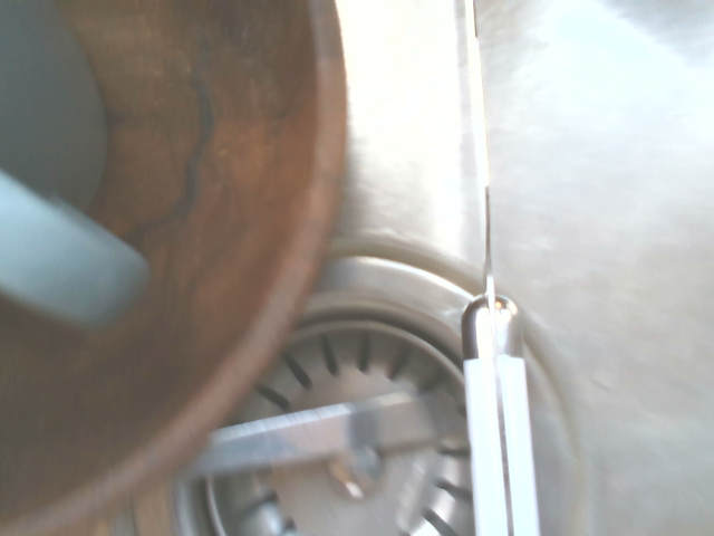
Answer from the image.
distance camera to the spot at pixel (573,96) ... 17 centimeters
estimated depth of the spot at pixel (590,93) ... 17 centimeters
estimated depth of the spot at pixel (582,80) ... 17 centimeters
